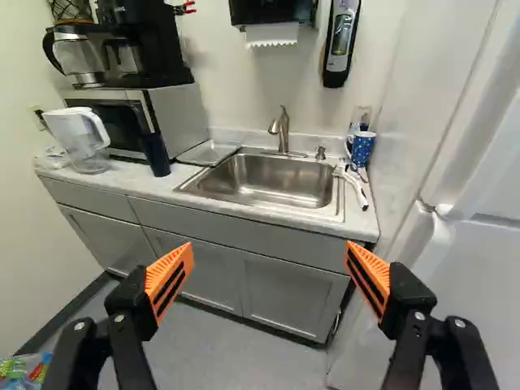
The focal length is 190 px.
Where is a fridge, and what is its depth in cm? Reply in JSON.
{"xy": [444, 168], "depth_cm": 29.1}
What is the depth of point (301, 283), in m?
0.75
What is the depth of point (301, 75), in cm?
88.7
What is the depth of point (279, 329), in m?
1.05
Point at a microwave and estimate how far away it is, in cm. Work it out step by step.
Location: (171, 113)
Edge pixels: (133, 88), (137, 158)
Apparent size = sqrt((137 - 133)^2 + (158 - 88)^2) = 70 px
Actual size ≈ 30.6 cm
Depth = focal length * actual size / apparent size = 190 * 30.6 / 70 = 83.1 cm
